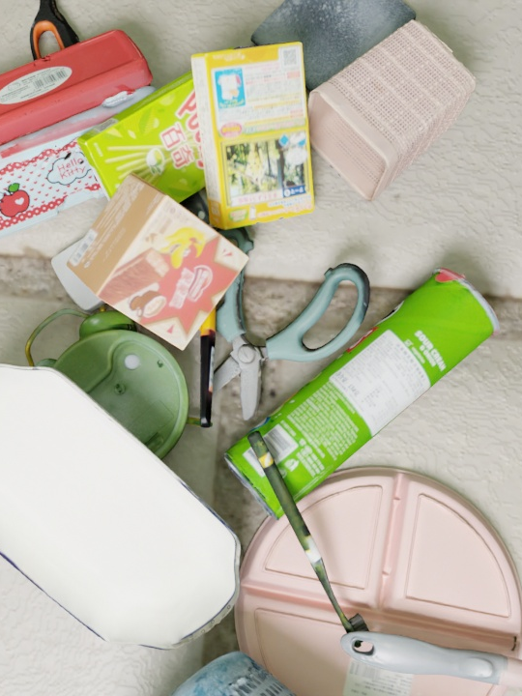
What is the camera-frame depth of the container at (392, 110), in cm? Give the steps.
Edges: (326, 162), (448, 46)
Real span across the line of sight ≈ 14.0 cm
Apparent span = √((448 - 326)² + (162 - 46)²) = 168 px
Focal length ≈ 890 px
Depth = focal length × real span / apparent span = 890 × 14.0 / 168 = 74.2 cm
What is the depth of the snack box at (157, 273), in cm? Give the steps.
Edges: (95, 220), (215, 305)
Real span across the line of sight ≈ 11.7 cm
Apparent span = √((215 - 95)² + (305 - 220)²) = 147 px
Depth = focal length × real span / apparent span = 890 × 11.7 / 147 = 70.8 cm
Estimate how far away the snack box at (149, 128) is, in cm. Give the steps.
Edges: (79, 147), (193, 81)
Real span across the line of sight ≈ 10.9 cm
Apparent span = √((193 - 79)² + (147 - 81)²) = 132 px
Depth = focal length × real span / apparent span = 890 × 10.9 / 132 = 73.5 cm
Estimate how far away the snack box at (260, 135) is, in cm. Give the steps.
Edges: (245, 48), (265, 222)
Real span across the line of sight ≈ 14.3 cm
Apparent span = √((265 - 245)² + (222 - 48)²) = 175 px
Depth = focal length × real span / apparent span = 890 × 14.3 / 175 = 72.7 cm
